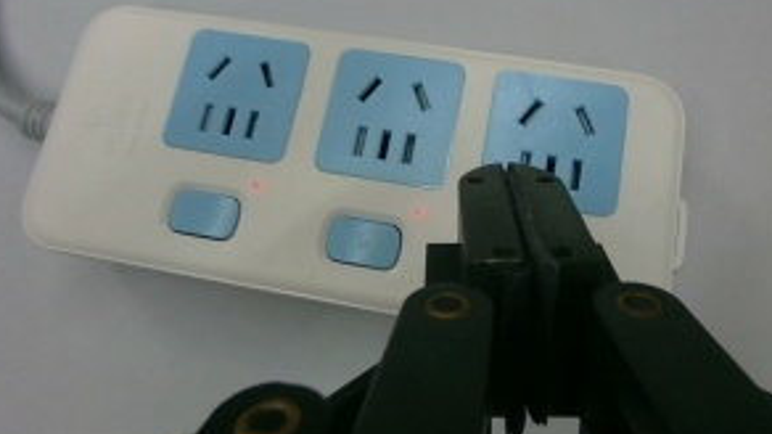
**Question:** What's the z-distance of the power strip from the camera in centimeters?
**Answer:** 14.9 cm

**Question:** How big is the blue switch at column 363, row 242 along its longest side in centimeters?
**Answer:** 1.8 cm

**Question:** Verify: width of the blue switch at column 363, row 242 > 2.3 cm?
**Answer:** Nope

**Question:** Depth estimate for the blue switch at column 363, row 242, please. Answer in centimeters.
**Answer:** 14.1 cm

